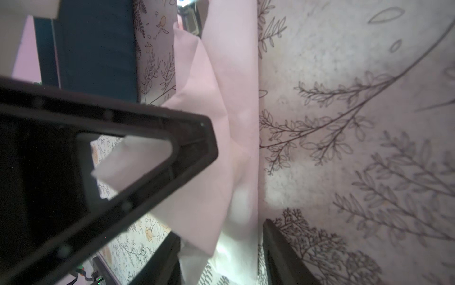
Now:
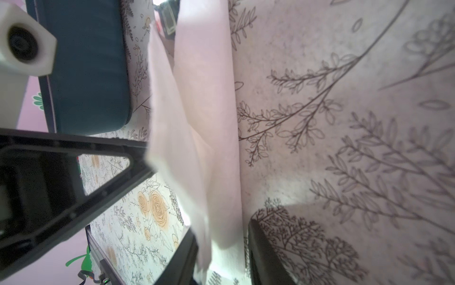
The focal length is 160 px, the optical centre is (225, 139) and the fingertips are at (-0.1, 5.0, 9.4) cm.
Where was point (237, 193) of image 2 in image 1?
[254, 201]
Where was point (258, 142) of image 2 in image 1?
[280, 152]
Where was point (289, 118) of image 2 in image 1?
[316, 131]
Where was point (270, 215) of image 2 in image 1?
[288, 225]
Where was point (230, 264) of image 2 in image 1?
[243, 271]
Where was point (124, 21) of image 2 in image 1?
[136, 17]
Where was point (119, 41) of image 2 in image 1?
[129, 37]
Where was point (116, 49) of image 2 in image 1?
[126, 45]
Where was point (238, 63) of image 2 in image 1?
[262, 71]
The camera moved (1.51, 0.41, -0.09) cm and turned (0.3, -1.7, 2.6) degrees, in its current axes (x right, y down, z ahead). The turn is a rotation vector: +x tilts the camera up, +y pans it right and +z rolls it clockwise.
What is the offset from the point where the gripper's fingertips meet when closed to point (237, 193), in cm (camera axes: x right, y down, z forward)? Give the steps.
Match in image 1: (254, 201)
Lens distortion: small
Without the rotation = (254, 201) rotated by (-0.3, 1.7, -2.6) degrees = (262, 201)
Shift in x = 262 − 237 = 25 px
Pixels from centre = 262 − 225 = 37 px
Depth = (focal length × move right − pixels from centre × move ahead) ÷ shift = (160 × 1.51 − 37 × (-0.09)) ÷ 25 = (241.6 − (-3.33)) ÷ 25 = 244.93 ÷ 25 = 9.8 cm
Right of the camera ≈ 0.8 cm
Down from the camera ≈ 3.1 cm
From the fingertips = (right, down, depth) − fingertips = (0.8, 3.1, 9.8) − (-0.1, 5.0, 9.4) = (0.9, -1.9, 0.4) cm
Between the fingers? maybe
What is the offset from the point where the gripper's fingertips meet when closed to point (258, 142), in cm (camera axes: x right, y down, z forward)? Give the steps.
Match in image 1: (280, 152)
Lens distortion: small
Without the rotation = (280, 152) rotated by (-0.3, 1.7, -2.6) degrees = (286, 150)
Shift in x = 286 − 258 = 28 px
Pixels from centre = 286 − 225 = 61 px
Depth = (focal length × move right − pixels from centre × move ahead) ÷ shift = (160 × 1.51 − 61 × (-0.09)) ÷ 28 = (241.6 − (-5.49)) ÷ 28 = 247.09 ÷ 28 = 8.8 cm
Right of the camera = (x − centre x) × depth ÷ focal length = (258 − 225) × 8.8 ÷ 160 = 1.8 cm
Down from the camera = (y − centre y) × depth ÷ focal length = (142 − 139) × 8.8 ÷ 160 = 0.2 cm
From the fingertips = (right, down, depth) − fingertips = (1.8, 0.2, 8.8) − (-0.1, 5.0, 9.4) = (1.9, -4.8, -0.6) cm
Between the fingers? no
